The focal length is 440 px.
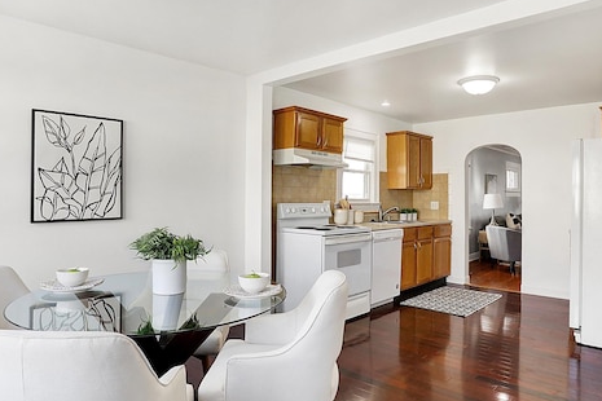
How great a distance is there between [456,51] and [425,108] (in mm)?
2265

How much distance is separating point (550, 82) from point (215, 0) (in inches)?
136

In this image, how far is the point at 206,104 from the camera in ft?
13.2

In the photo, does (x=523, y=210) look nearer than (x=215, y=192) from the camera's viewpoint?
No

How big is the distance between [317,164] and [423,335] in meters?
2.02

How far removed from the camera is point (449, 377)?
306cm

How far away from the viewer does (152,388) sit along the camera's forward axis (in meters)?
1.38

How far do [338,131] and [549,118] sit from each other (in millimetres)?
2842

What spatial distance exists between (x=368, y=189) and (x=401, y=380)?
3.42 m

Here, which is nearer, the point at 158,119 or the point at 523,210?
the point at 158,119

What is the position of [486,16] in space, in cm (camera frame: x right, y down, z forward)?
(113, -113, 264)

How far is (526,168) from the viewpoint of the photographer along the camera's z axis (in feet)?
19.0

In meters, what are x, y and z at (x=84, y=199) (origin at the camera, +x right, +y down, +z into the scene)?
(-1.56, -0.01, 3.25)

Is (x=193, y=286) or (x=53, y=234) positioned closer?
(x=193, y=286)

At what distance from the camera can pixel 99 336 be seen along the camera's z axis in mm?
1242

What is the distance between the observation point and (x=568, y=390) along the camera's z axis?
284cm

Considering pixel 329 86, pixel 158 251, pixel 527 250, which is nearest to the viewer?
pixel 158 251

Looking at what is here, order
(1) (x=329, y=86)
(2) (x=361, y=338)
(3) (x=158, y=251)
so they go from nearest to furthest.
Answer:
(3) (x=158, y=251), (2) (x=361, y=338), (1) (x=329, y=86)

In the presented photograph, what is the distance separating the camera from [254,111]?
14.0 ft

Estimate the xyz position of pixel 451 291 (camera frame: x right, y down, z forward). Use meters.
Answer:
(1.99, 1.21, 5.84)

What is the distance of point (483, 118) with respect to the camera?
6.18 meters

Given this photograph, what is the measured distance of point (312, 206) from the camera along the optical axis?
5.06 m

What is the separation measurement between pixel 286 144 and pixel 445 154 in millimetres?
3119
